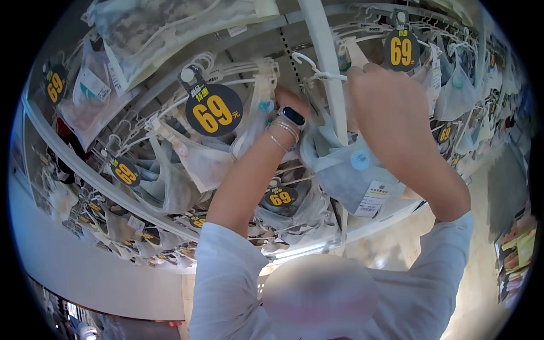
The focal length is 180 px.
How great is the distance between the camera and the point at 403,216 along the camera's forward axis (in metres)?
1.065

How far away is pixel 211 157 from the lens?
0.323 m

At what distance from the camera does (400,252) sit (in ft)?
3.574

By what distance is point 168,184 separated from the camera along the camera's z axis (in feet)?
1.312

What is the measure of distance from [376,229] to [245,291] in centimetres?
134.0

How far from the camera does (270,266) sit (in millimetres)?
1471

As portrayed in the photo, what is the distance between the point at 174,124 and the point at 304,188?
0.455 meters

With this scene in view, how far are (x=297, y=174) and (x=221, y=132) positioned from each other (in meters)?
0.386

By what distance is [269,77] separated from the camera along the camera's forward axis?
27.4 centimetres

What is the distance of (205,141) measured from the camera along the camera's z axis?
0.372 meters

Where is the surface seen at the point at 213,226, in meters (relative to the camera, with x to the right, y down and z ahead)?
(-0.096, 0.079, 0.252)

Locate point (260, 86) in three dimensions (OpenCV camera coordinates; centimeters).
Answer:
(-2.7, -15.8, 28.1)

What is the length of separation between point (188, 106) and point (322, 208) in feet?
1.922

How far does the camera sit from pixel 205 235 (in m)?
0.244

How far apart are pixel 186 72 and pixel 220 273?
0.984 feet

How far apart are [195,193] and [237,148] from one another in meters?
0.239

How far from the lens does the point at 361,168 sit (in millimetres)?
235

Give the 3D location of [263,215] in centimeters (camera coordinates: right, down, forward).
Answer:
(-4.0, 13.1, 56.7)
